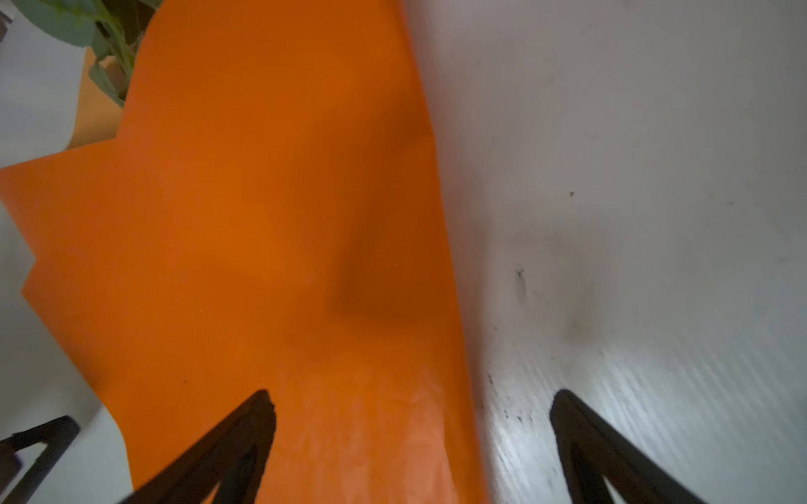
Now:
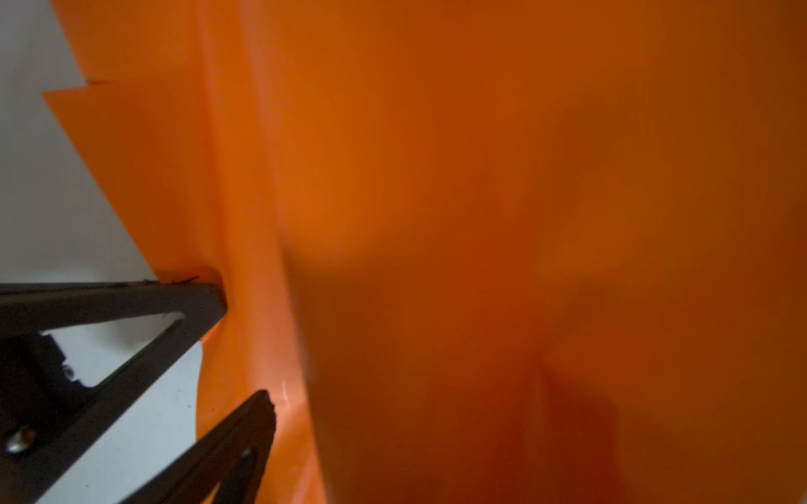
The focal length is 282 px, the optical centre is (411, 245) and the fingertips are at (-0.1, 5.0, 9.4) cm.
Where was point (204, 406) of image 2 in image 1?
[141, 464]
